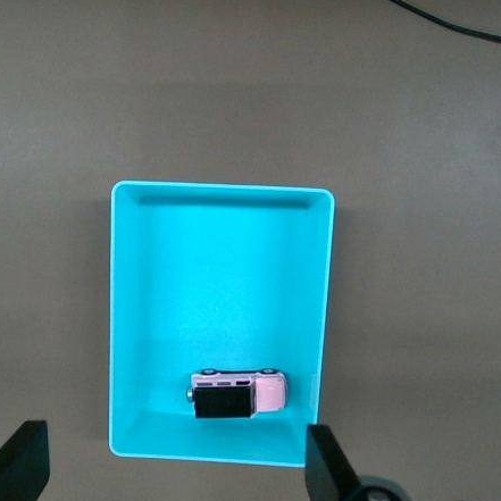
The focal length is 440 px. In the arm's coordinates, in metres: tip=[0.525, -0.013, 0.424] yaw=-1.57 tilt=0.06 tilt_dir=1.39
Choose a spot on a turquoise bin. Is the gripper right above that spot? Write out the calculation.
Turquoise bin: at (220, 266)
Where the gripper would land: (216, 285)
Gap right in the image ≈ 0.006 m
Gap up in the image ≈ 0.026 m
Image right, in the arm's axes = (cos(yaw), sin(yaw)) = (cos(-1.57), sin(-1.57)) = (0.001, -1.000)
Image up, in the arm's axes = (-sin(yaw), cos(yaw)) = (1.000, 0.001)
Move = gap right × image right + gap up × image up = 0.006 × (0.001, -1.000) + 0.026 × (1.000, 0.001) = (0.026, -0.006) m
New position = tip + move = (0.525, -0.013) + (0.026, -0.006) = (0.551, -0.019) m
Length of the move = √(0.026² + (-0.006)²) = 0.027 m
Lined up (within 0.02 m)? 0.027 ≥ 0.02, so no
